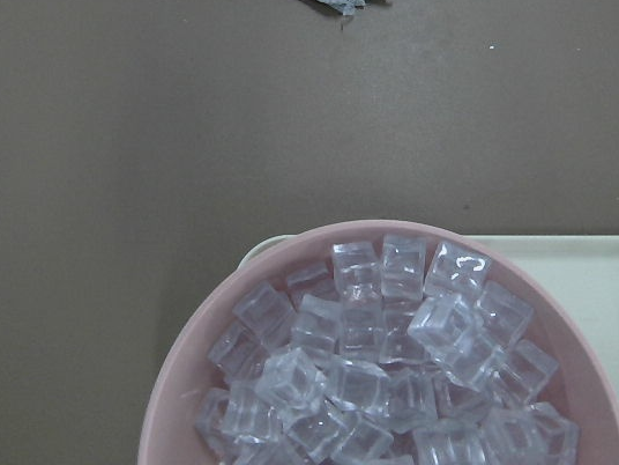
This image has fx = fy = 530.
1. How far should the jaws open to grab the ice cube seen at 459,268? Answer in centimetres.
2.4
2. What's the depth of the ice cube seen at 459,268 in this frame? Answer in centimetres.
24.5
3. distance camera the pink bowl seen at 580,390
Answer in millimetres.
240
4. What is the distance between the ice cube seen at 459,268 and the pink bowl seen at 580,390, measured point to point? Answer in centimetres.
7.6
